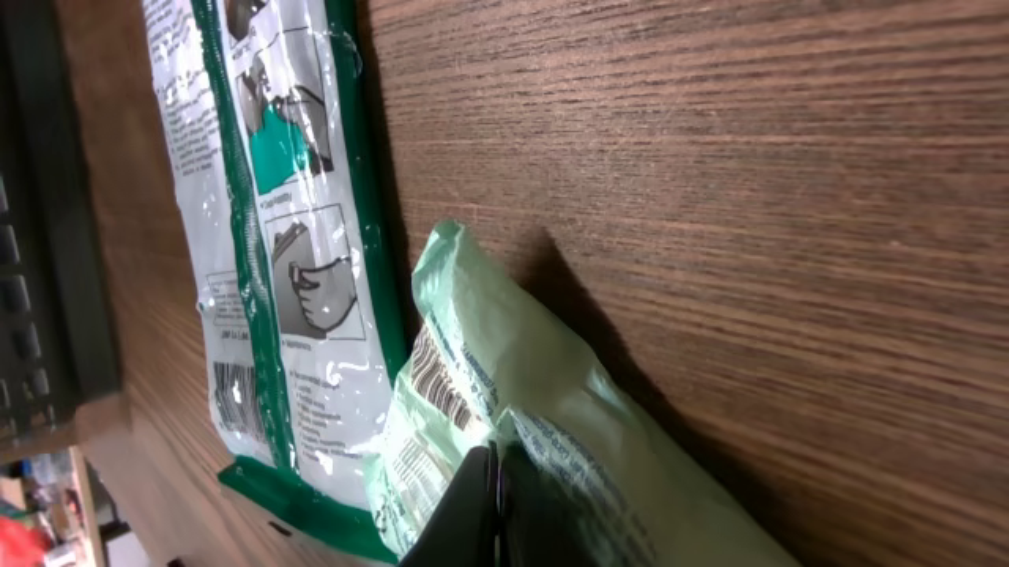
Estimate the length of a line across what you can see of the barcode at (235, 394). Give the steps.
Physical size ≈ 2.9 cm
Endpoints: (231, 365), (241, 432)
Size in the image = √((241 - 231)² + (432 - 365)²) = 68 px
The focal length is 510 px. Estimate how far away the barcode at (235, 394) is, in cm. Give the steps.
Depth = focal length × physical size / size in the image = 510 × 2.9 / 68 = 21.8 cm
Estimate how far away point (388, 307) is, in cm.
14.3
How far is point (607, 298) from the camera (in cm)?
10.2
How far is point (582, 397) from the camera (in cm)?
9.4
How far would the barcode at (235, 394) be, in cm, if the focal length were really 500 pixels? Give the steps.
Depth = focal length × physical size / size in the image = 500 × 2.9 / 68 = 21.3 cm
